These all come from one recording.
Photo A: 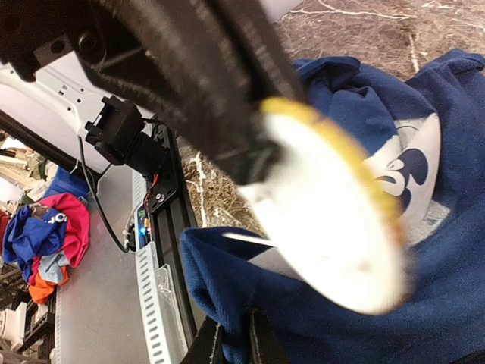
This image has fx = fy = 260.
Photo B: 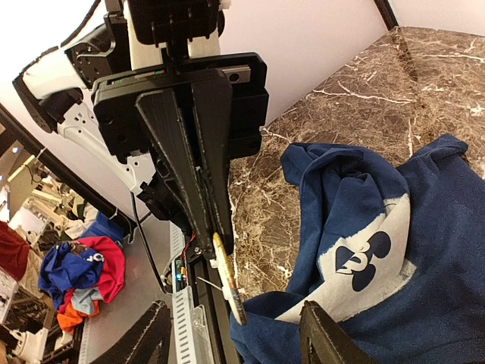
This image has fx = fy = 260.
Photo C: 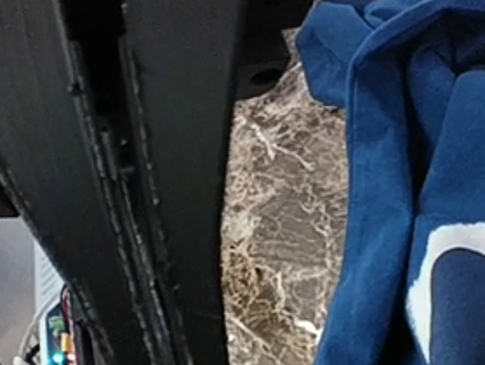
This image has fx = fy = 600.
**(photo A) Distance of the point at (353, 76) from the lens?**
21.6cm

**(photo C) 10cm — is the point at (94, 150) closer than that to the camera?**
Yes

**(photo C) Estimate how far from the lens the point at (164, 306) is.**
8.1cm

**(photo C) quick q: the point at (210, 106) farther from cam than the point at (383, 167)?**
No

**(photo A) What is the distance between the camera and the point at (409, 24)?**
25.8cm

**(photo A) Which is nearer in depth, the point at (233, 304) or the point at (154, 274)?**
The point at (233, 304)

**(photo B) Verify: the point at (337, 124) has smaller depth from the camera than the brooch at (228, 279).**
No

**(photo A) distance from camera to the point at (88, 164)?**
61.2cm

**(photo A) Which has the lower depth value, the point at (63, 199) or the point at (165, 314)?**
The point at (165, 314)

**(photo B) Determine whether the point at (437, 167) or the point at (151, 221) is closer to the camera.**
The point at (437, 167)

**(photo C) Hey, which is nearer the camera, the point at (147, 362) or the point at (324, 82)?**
The point at (147, 362)

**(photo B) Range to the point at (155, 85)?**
11.8cm

